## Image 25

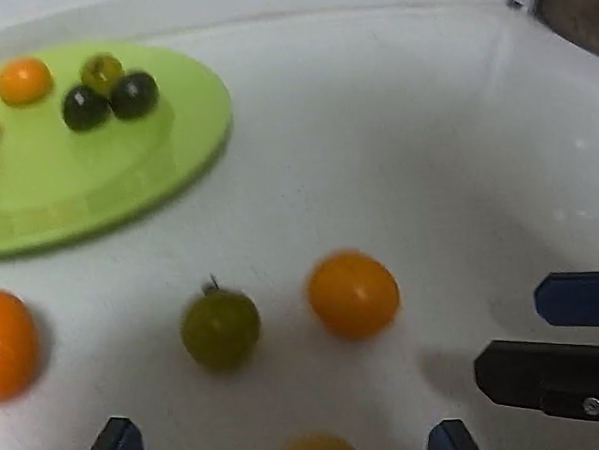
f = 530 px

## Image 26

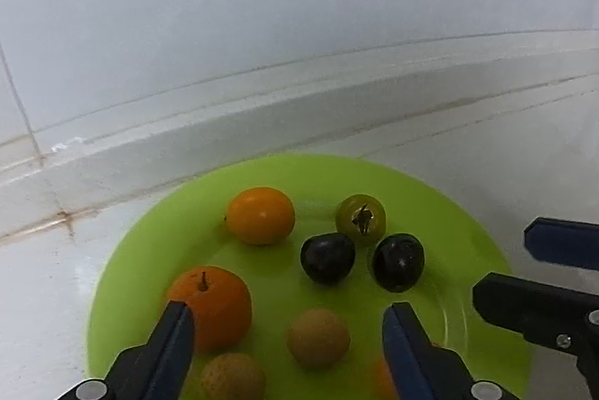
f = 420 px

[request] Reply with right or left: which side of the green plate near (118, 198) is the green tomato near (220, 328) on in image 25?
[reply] right
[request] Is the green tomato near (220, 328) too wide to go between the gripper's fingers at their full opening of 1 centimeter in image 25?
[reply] yes
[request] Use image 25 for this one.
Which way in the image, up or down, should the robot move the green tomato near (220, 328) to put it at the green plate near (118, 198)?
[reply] up
